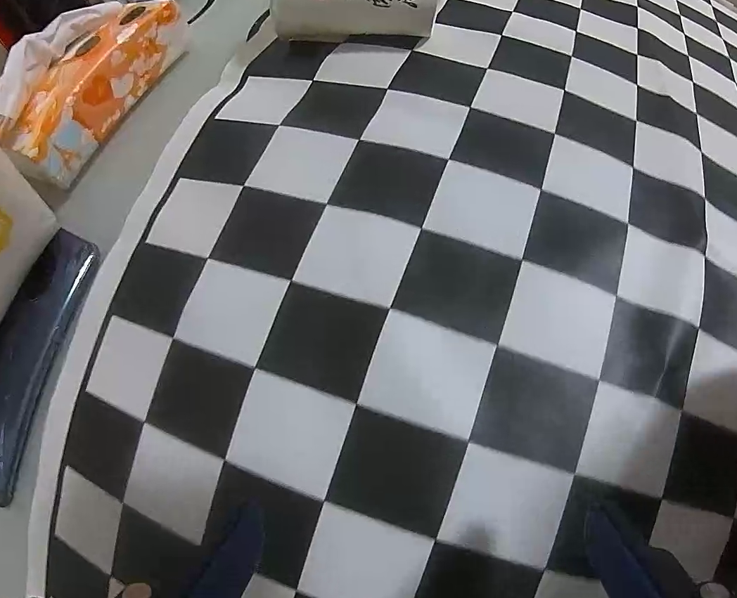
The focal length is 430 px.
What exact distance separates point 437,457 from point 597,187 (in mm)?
146

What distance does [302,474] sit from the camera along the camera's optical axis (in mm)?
154

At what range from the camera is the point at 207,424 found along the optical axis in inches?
6.48

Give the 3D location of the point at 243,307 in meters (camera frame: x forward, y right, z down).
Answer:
(0.180, -0.053, 0.002)

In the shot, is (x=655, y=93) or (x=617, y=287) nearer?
(x=617, y=287)

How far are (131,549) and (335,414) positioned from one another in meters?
0.12

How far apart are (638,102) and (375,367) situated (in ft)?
0.72

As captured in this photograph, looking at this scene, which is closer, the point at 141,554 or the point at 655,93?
the point at 141,554

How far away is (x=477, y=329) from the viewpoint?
166 millimetres

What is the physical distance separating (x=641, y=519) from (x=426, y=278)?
134mm

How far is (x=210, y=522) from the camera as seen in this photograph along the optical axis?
0.15 metres

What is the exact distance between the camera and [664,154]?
18.9 centimetres

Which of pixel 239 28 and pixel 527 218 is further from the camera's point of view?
pixel 239 28

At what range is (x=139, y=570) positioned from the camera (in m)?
0.15

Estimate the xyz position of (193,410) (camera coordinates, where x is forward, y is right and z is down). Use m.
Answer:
(0.167, -0.074, 0.043)

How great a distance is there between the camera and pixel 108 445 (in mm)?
167

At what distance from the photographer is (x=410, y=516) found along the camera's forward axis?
0.14 meters

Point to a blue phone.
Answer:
[27, 369]

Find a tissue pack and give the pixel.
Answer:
(90, 81)
